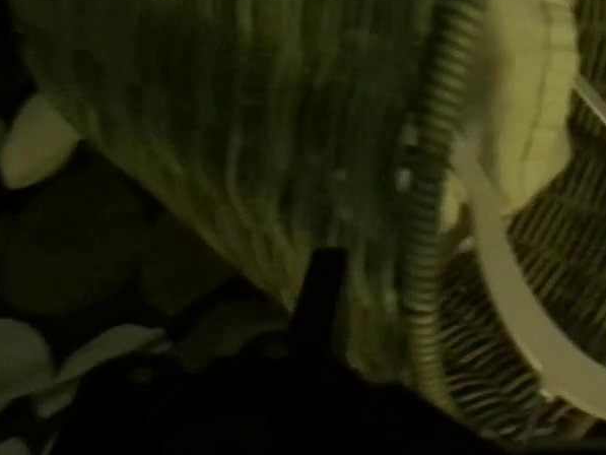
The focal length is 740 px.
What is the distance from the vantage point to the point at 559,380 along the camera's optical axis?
0.269 metres

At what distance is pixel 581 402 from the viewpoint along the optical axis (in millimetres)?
273

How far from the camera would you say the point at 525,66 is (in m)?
0.258

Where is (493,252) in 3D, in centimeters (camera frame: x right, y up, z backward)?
(6.8, -0.9, -25.8)

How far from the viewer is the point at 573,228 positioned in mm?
358

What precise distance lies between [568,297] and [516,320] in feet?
0.324

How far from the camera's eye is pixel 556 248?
357mm

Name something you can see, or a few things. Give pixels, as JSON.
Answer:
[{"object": "white hanger", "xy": [520, 300]}]

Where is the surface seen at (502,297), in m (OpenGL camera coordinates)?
(0.071, -0.025, -0.259)

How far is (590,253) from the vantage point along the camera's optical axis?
351 millimetres

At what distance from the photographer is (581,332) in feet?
1.116

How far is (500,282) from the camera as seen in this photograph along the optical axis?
0.258 meters
